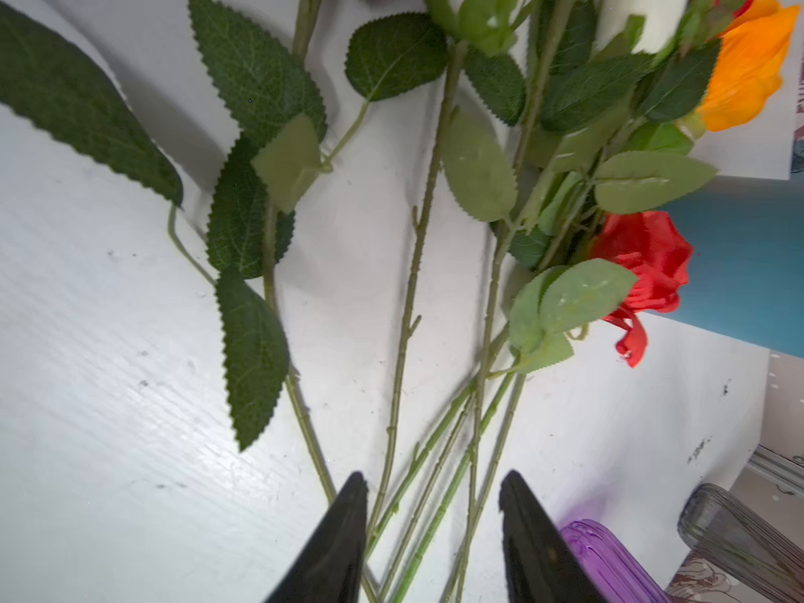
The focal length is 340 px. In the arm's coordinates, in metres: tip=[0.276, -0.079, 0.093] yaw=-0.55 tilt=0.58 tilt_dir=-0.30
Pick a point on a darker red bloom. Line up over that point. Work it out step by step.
Darker red bloom: pixel (640, 241)
Spot straight below the gripper: (334, 357)
Gap right in the picture ≈ 0.160 m
Gap up in the picture ≈ 0.044 m
Picture right, in the arm's axes = (cos(yaw), sin(yaw)) = (cos(-0.55), sin(-0.55)) = (0.853, -0.523)
Picture up, in the arm's axes = (-sin(yaw), cos(yaw)) = (0.523, 0.853)
Move = gap right · picture right + gap up · picture up = 0.160 · (0.853, -0.523) + 0.044 · (0.523, 0.853) = (0.159, -0.046) m
New position = tip + move = (0.276, -0.079) + (0.159, -0.046) = (0.435, -0.125) m
Distance to move = √(0.159² + (-0.046)²) = 0.166 m
Lined up to begin with (within 0.02 m)? 0.166 ≥ 0.02, so no
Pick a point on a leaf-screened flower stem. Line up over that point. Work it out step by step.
Leaf-screened flower stem: pixel (459, 48)
Spot straight below the gripper: (334, 357)
Gap right in the picture ≈ 0.059 m
Gap up in the picture ≈ 0.123 m
Picture right, in the arm's axes = (cos(yaw), sin(yaw)) = (cos(-0.55), sin(-0.55)) = (0.853, -0.523)
Picture up, in the arm's axes = (-sin(yaw), cos(yaw)) = (0.523, 0.853)
Move = gap right · picture right + gap up · picture up = 0.059 · (0.853, -0.523) + 0.123 · (0.523, 0.853) = (0.115, 0.074) m
New position = tip + move = (0.276, -0.079) + (0.115, 0.074) = (0.391, -0.005) m
Distance to move = √(0.115² + 0.074²) = 0.137 m
Lined up to begin with (within 0.02 m)? 0.137 ≥ 0.02, so no
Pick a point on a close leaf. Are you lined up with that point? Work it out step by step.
Close leaf: pixel (255, 394)
Spot straight below the gripper: (334, 357)
Gap right in the picture ≈ -0.036 m
Gap up in the picture ≈ 0.026 m (measured in the arm's xy plane; from this camera angle, the point appears below the landing spot)
Picture right, in the arm's axes = (cos(yaw), sin(yaw)) = (cos(-0.55), sin(-0.55)) = (0.853, -0.523)
Picture up, in the arm's axes = (-sin(yaw), cos(yaw)) = (0.523, 0.853)
Move = gap right · picture right + gap up · picture up = -0.036 · (0.853, -0.523) + 0.026 · (0.523, 0.853) = (-0.017, 0.041) m
New position = tip + move = (0.276, -0.079) + (-0.017, 0.041) = (0.259, -0.038) m
Distance to move = √((-0.017)² + 0.041²) = 0.044 m
Lined up (within 0.02 m)? 0.044 ≥ 0.02, so no
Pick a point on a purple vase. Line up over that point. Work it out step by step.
Purple vase: pixel (620, 579)
Spot straight below the gripper: (334, 357)
Gap right in the picture ≈ 0.202 m
Gap up in the picture ≈ -0.227 m
Picture right, in the arm's axes = (cos(yaw), sin(yaw)) = (cos(-0.55), sin(-0.55)) = (0.853, -0.523)
Picture up, in the arm's axes = (-sin(yaw), cos(yaw)) = (0.523, 0.853)
Move = gap right · picture right + gap up · picture up = 0.202 · (0.853, -0.523) + (-0.227) · (0.523, 0.853) = (0.054, -0.299) m
New position = tip + move = (0.276, -0.079) + (0.054, -0.299) = (0.330, -0.378) m
Distance to move = √(0.054² + (-0.299)²) = 0.304 m
Lined up to begin with (within 0.02 m)? 0.304 ≥ 0.02, so no
